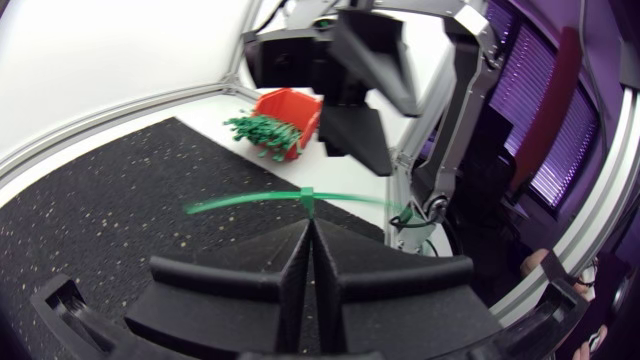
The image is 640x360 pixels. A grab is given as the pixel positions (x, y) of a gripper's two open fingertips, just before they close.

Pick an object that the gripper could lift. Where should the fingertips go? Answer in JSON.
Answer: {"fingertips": [[235, 193], [251, 215]]}

